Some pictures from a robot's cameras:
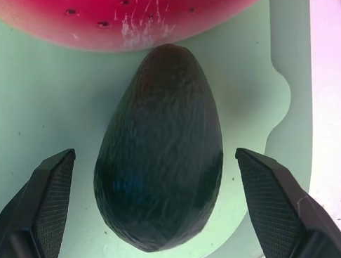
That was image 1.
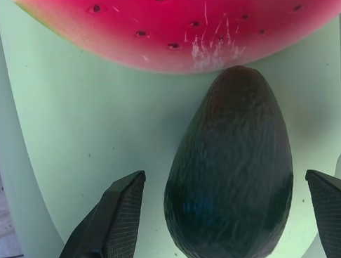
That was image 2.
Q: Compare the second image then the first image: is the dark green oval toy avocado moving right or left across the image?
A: left
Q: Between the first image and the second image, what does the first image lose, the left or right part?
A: left
